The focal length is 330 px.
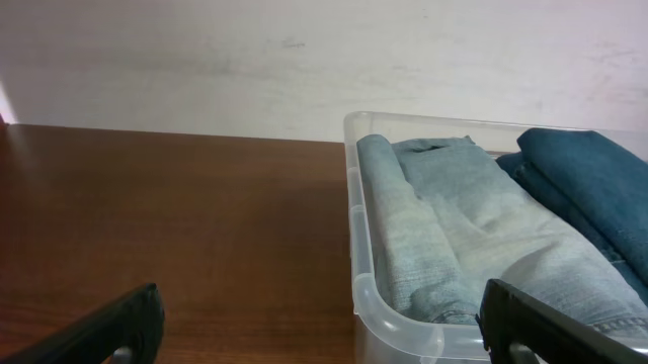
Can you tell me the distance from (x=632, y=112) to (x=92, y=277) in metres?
0.871

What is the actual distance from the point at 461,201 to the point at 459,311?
0.129 meters

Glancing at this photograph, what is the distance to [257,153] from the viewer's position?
57.2cm

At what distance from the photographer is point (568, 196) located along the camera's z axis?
265 mm

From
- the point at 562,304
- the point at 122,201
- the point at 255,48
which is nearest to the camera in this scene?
the point at 562,304

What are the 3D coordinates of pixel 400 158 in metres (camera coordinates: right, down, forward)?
(0.075, -0.024, 0.325)

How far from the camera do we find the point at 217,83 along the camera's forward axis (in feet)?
1.914

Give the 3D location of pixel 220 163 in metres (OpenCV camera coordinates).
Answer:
(-0.167, -0.031, 0.529)

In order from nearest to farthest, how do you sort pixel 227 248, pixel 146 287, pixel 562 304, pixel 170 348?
pixel 146 287, pixel 562 304, pixel 170 348, pixel 227 248

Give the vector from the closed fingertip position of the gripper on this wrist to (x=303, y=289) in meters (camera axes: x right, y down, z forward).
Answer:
(-0.019, 0.069, 0.221)

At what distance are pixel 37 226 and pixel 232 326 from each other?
0.883ft

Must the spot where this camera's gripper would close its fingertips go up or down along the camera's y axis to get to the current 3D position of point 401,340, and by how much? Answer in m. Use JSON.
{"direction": "down", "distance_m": 0.030}

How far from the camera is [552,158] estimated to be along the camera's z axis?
0.953ft

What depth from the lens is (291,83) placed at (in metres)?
0.583

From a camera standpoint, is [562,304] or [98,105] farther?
[98,105]

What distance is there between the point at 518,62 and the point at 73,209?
2.317 ft

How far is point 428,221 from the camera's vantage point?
0.705 ft

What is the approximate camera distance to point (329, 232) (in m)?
0.397

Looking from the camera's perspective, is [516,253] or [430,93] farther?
[430,93]

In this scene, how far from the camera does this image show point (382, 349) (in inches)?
5.45

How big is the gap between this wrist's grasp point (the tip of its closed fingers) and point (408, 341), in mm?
58

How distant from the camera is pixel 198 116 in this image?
612mm

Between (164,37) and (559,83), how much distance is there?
0.690 m

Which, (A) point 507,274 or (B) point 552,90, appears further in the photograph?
(B) point 552,90

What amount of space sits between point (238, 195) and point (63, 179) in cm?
24.7

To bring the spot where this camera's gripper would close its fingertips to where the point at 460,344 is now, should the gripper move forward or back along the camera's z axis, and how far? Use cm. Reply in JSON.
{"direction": "forward", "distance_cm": 3.6}

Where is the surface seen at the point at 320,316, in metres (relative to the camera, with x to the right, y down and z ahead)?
(-0.003, 0.119, 0.292)
